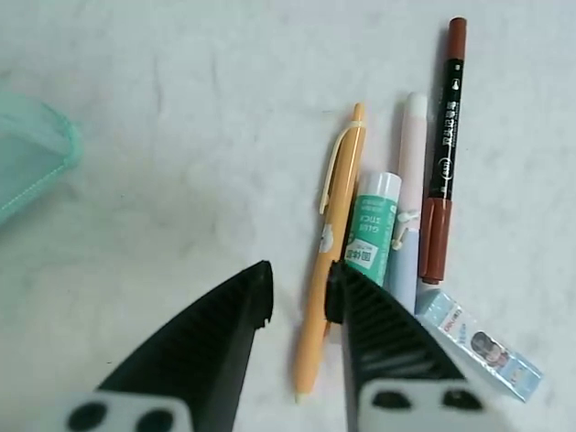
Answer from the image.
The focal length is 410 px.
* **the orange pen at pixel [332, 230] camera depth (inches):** 8.6
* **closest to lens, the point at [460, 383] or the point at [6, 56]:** point at [460, 383]
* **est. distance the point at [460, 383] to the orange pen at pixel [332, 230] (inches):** 5.5
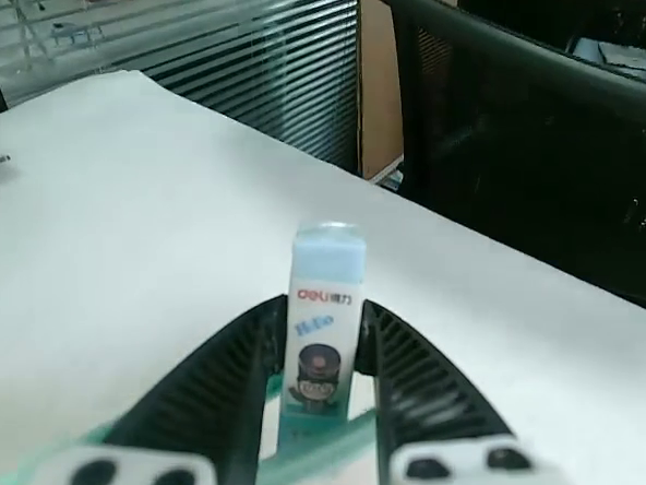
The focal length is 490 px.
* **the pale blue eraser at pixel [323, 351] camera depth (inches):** 5.0
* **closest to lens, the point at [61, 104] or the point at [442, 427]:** point at [442, 427]
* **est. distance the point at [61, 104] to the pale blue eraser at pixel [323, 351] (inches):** 21.9
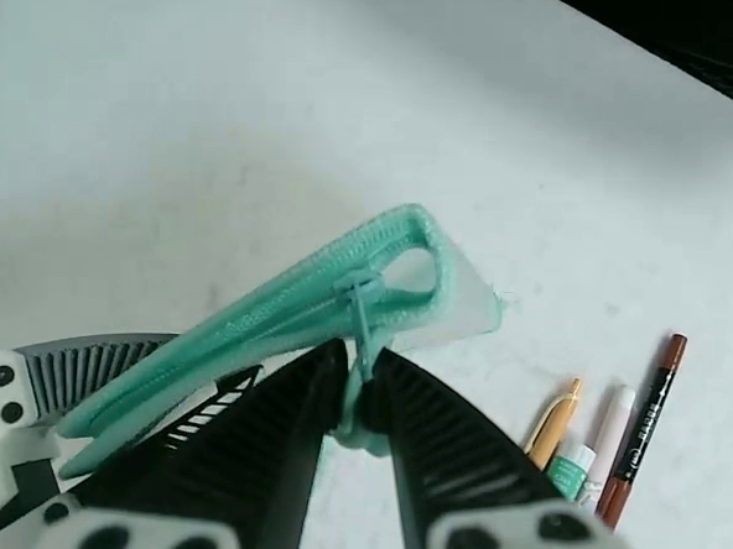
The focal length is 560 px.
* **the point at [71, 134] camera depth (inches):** 14.4
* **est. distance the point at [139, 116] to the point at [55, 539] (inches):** 13.6
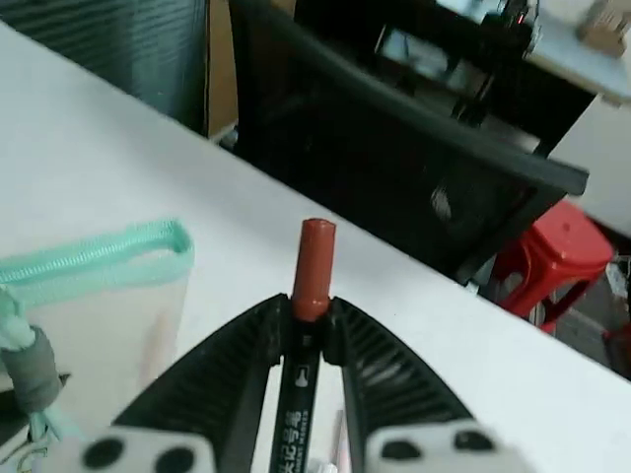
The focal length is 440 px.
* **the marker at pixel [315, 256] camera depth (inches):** 5.3
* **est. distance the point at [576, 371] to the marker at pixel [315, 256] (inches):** 23.1
